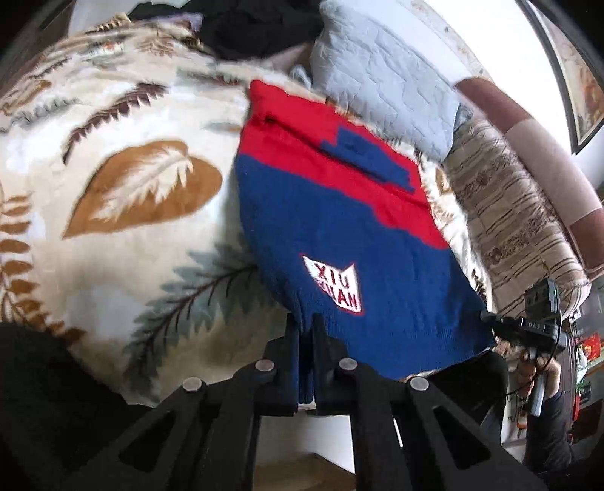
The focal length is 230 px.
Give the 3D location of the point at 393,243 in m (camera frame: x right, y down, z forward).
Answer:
(0.132, -0.023, 0.313)

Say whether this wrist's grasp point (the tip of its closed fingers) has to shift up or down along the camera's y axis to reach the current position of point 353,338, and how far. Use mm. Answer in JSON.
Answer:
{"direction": "down", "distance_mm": 39}

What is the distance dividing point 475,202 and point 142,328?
2.971 feet

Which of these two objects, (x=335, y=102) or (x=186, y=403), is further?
(x=335, y=102)

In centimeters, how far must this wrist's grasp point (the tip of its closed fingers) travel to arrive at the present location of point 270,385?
6.1

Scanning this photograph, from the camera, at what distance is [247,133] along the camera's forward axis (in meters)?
0.270

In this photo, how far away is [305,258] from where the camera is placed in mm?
217

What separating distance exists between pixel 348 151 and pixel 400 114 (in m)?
0.347

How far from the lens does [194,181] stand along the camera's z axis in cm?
20.0

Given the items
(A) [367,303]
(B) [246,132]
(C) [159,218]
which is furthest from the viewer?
(B) [246,132]

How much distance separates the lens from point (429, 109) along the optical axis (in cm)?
55.4

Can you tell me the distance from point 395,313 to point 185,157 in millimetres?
292

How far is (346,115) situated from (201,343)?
58.1 centimetres

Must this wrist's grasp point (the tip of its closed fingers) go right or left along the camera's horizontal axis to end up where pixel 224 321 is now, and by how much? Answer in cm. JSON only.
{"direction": "left", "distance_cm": 5.7}

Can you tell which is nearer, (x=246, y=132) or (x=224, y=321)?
(x=224, y=321)

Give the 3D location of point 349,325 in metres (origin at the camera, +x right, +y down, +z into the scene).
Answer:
(0.046, 0.061, 0.209)

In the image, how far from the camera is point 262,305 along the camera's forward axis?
182mm

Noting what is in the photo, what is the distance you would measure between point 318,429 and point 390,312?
22.56 inches

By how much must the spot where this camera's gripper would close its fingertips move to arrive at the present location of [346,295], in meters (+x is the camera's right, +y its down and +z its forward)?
(0.045, 0.000, 0.092)

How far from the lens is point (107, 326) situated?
4.50 inches

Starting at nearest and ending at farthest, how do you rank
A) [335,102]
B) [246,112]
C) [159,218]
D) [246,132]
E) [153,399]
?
[153,399] < [159,218] < [246,132] < [246,112] < [335,102]

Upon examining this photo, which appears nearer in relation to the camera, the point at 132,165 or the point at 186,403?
the point at 186,403

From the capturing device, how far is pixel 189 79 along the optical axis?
281 mm

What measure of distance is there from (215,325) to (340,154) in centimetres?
30.9

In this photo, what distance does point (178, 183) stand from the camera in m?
0.188

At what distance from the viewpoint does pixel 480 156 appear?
574 mm

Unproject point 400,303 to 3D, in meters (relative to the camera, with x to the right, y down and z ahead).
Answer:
(0.121, 0.053, 0.261)
